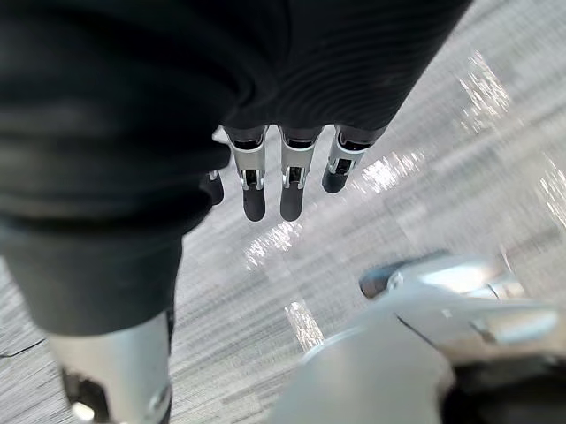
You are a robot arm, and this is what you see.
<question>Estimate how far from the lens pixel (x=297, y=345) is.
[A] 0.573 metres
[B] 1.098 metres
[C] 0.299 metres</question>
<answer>A</answer>
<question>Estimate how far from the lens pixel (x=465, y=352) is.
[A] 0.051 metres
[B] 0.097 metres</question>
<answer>B</answer>
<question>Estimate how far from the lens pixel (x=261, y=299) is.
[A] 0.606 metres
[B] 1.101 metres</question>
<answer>A</answer>
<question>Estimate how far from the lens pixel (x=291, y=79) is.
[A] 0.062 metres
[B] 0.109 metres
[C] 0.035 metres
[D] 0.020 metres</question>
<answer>A</answer>
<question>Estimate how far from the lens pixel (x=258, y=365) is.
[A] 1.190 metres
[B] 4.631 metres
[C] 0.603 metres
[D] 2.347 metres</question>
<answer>C</answer>
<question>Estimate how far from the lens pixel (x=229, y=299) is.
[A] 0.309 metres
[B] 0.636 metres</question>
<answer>B</answer>
